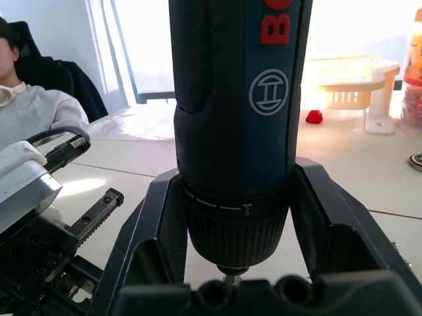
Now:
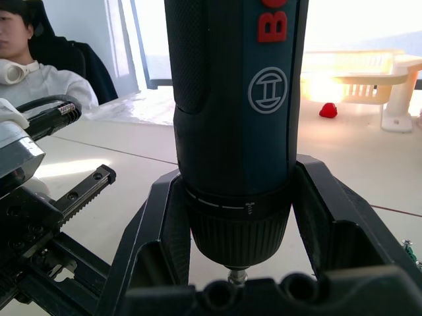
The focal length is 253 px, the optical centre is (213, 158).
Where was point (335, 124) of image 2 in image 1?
[322, 130]
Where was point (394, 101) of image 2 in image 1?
[375, 104]
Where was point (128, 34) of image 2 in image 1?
[114, 51]
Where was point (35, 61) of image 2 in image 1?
[23, 82]
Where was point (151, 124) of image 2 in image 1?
[144, 140]
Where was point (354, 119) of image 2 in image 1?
[339, 124]
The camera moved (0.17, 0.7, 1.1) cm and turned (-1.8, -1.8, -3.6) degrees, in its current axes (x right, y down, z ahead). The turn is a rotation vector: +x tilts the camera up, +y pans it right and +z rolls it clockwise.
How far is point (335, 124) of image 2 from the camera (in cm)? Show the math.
Match in image 1: (322, 130)
Lens distortion: small
Without the rotation = (322, 130) rotated by (1.8, 1.8, 3.6) degrees = (334, 129)
Shift in y = 129 - 124 = 5 px, too small to triangulate
Estimated depth ~ 45.3 cm
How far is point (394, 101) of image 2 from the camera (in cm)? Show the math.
Match in image 1: (375, 104)
Lens distortion: small
Without the rotation = (375, 104) rotated by (1.8, 1.8, 3.6) degrees = (391, 105)
Shift in y = 105 - 101 = 4 px, too small to triangulate
Estimated depth ~ 41.4 cm
